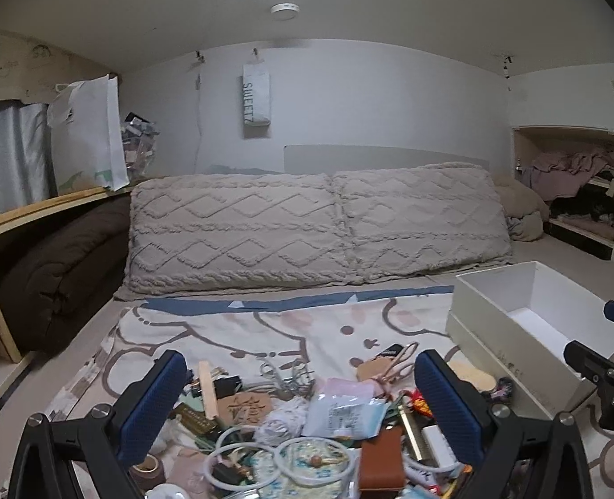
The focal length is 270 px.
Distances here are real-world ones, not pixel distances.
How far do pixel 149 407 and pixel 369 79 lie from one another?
4.637ft

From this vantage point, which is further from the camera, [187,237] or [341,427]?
[187,237]

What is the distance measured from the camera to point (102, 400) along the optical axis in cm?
27.0

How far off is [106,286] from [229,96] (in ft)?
3.181

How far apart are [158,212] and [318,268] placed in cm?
48.0

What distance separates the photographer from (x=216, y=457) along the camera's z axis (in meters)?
0.208

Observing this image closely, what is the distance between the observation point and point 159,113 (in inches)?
42.32

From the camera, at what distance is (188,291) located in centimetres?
66.3

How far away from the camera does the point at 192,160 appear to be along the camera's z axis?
1.165 metres

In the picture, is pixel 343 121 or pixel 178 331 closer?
pixel 178 331

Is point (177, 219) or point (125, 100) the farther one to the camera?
point (125, 100)

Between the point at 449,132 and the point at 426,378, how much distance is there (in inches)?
58.96

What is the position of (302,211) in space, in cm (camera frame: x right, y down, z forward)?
(-1.3, -11.0, 78.9)

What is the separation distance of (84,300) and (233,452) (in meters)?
0.505

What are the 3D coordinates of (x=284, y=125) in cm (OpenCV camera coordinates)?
(-10.0, -56.8, 115.6)

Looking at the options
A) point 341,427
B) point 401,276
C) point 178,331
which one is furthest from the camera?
point 401,276

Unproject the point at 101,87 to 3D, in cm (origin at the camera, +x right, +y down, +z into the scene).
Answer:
(-59.7, -50.3, 53.2)

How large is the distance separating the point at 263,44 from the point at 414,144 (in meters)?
0.880

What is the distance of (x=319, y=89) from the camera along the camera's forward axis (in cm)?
111.6

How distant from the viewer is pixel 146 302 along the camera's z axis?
1.856 feet

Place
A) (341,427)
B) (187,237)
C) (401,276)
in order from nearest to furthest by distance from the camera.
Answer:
1. (341,427)
2. (187,237)
3. (401,276)

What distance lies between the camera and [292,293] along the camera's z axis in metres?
0.694

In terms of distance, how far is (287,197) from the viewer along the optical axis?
79.6 cm
